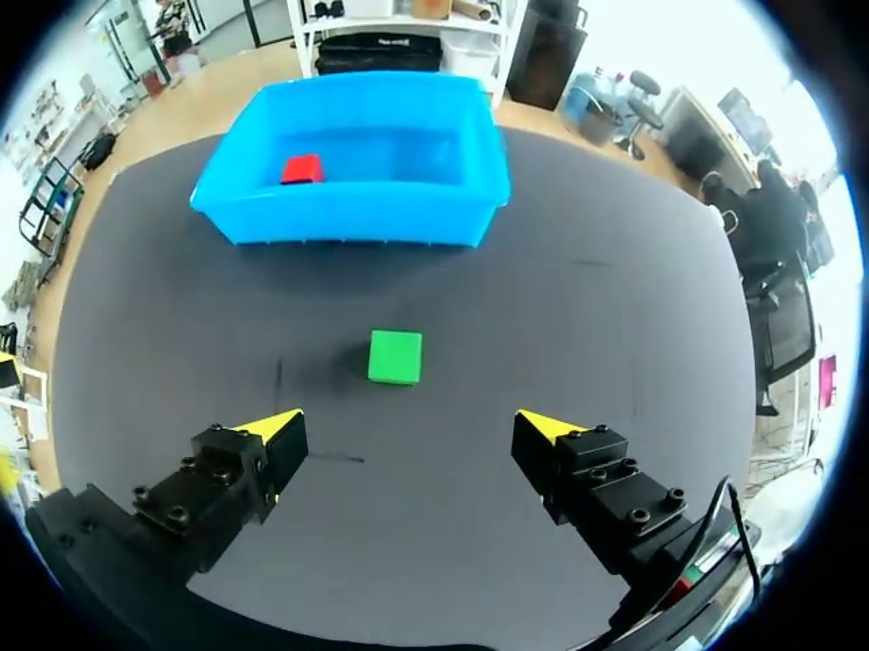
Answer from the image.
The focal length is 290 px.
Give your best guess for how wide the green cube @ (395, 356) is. 0.032 metres
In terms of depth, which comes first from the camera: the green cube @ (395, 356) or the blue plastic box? the green cube
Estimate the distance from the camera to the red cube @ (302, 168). 0.207 metres
